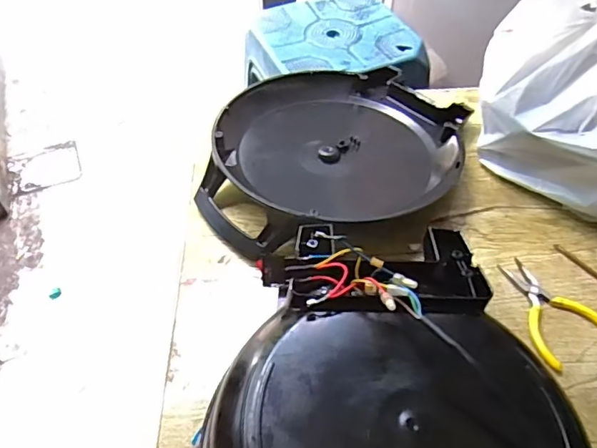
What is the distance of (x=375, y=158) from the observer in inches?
27.29

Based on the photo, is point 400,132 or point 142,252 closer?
point 400,132

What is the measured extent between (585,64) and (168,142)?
3.959ft

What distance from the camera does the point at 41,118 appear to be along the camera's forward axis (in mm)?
1576

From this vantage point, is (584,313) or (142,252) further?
(142,252)

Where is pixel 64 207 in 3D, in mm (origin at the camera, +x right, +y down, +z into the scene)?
(-612, -42, 1300)

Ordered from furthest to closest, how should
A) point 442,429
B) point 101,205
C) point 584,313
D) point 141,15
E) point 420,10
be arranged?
point 141,15
point 101,205
point 420,10
point 584,313
point 442,429

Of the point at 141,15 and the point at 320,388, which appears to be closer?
the point at 320,388

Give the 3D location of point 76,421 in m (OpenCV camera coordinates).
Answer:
(-0.413, 0.367, 0.926)

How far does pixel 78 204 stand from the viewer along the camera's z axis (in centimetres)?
131.4

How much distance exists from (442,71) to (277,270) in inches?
28.07

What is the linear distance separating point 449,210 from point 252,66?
52.2 cm

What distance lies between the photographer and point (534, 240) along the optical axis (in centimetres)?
60.3

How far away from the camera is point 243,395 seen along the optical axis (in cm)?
41.0

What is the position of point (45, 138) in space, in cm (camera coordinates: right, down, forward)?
(-76.2, -25.7, 149.2)

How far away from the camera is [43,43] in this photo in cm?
187.0

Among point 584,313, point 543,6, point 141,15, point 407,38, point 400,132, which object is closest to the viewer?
point 584,313

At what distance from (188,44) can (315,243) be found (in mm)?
1804

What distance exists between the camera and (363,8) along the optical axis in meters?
0.970

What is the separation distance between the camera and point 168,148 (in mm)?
1503

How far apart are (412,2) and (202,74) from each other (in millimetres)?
1128

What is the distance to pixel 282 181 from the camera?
0.654 meters

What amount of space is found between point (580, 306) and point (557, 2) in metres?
0.326
